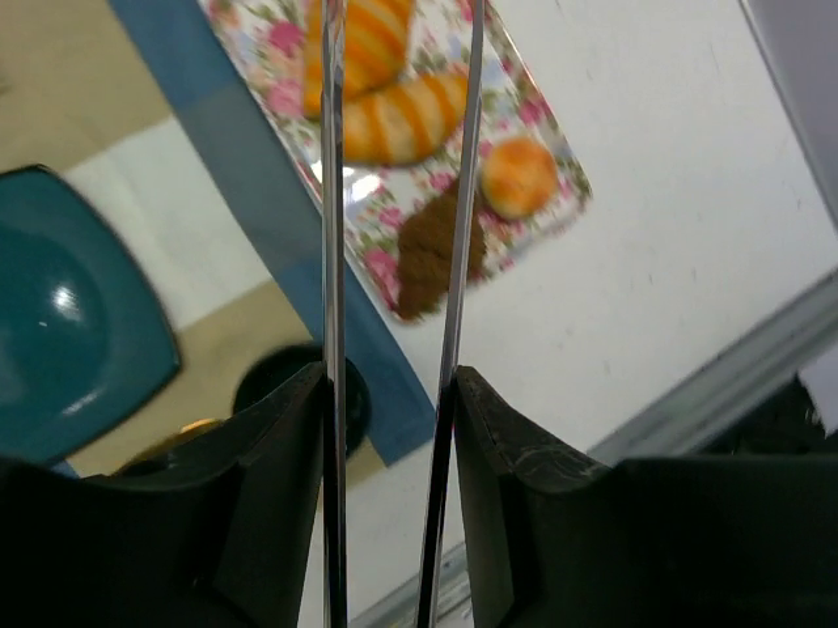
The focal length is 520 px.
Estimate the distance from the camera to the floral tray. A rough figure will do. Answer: Maybe 0.40 meters.
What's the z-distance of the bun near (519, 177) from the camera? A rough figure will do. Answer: About 0.41 meters.
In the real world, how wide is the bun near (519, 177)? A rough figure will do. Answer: I'd say 0.06 meters.
